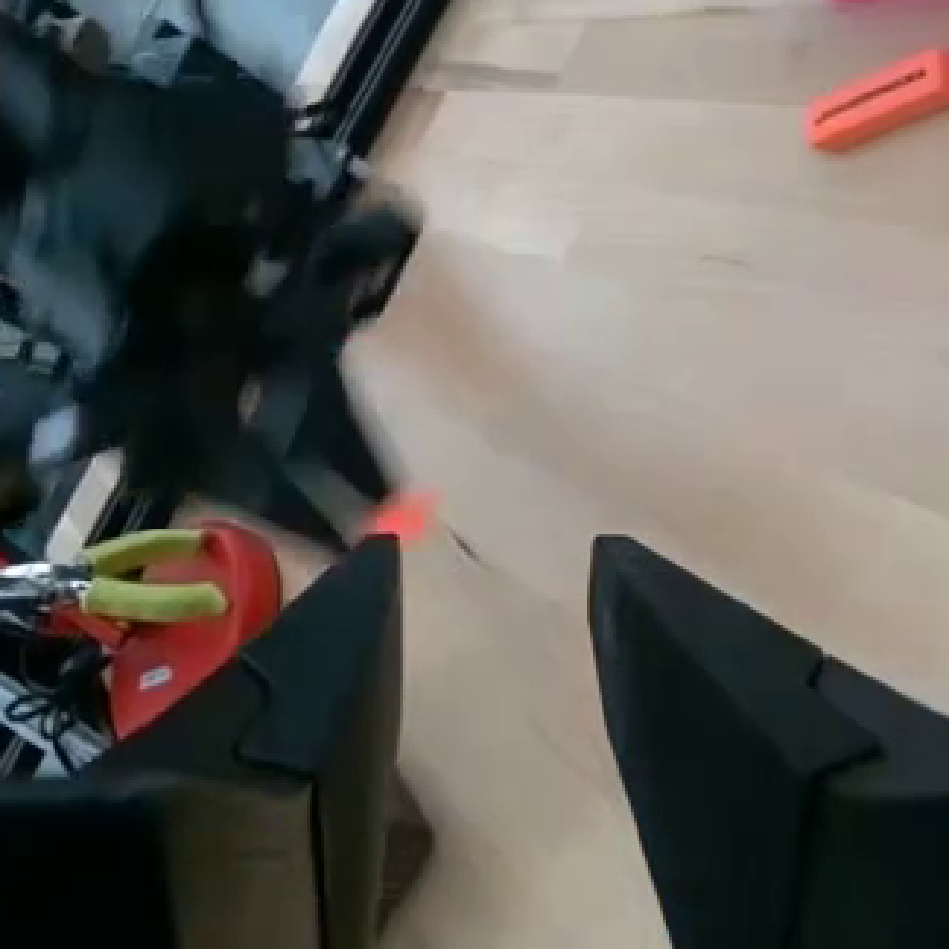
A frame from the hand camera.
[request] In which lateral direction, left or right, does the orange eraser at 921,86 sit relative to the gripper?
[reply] right
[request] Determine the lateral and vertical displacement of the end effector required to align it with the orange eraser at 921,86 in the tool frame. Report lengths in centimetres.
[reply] right: 17.4 centimetres, up: 4.8 centimetres
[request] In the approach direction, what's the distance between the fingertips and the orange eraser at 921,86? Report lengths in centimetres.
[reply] approximately 27.5 centimetres
